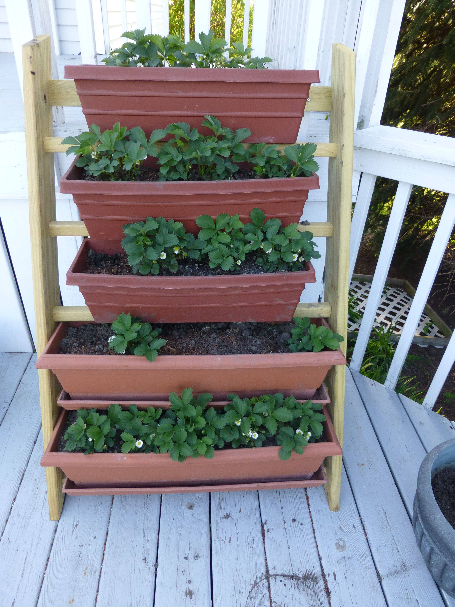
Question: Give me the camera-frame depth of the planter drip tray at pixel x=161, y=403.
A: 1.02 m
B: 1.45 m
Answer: B

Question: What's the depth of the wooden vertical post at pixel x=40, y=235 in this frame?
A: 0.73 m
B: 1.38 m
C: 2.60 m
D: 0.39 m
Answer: B

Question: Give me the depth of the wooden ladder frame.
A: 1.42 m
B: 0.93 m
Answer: A

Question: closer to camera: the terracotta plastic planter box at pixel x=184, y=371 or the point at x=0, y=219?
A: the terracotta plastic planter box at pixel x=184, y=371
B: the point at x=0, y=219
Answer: A

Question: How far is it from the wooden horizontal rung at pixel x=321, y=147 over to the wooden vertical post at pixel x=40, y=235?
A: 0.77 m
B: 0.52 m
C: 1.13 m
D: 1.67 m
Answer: A

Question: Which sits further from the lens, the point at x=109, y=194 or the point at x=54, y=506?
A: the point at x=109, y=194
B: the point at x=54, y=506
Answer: B

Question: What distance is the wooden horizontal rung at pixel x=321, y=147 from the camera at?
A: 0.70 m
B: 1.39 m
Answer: B

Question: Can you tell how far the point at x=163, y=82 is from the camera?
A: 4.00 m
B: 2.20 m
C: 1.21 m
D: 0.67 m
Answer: C

